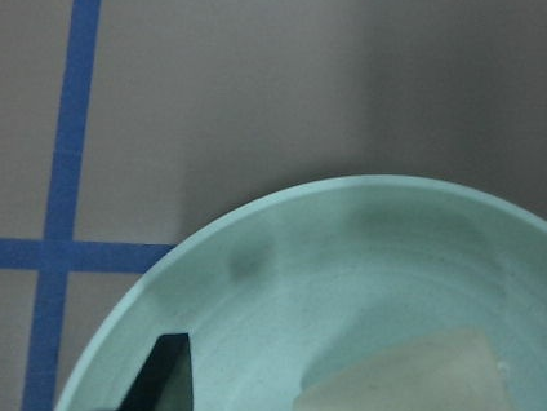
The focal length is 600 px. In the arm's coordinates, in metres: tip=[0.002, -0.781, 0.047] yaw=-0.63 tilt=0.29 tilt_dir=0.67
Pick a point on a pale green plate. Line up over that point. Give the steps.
Pale green plate: pixel (324, 272)
Where the gripper would land: (353, 326)
Gap right in the picture ~ -0.009 m
Gap up in the picture ~ 0.018 m
Picture right, in the arm's axes = (cos(yaw), sin(yaw)) = (cos(-0.63), sin(-0.63)) = (0.808, -0.589)
Picture up, in the arm's axes = (-sin(yaw), cos(yaw)) = (0.589, 0.808)
Move = gap right * picture right + gap up * picture up = -0.009 * (0.808, -0.589) + 0.018 * (0.589, 0.808) = (0.003, 0.020) m
Goal = tip + move = (0.002, -0.781) + (0.003, 0.020) = (0.005, -0.761) m
Length of the move = sqrt(0.003**2 + 0.020**2) = 0.02022 m
Lined up before moving (within 0.02 m)? 0.02022 >= 0.02, so no
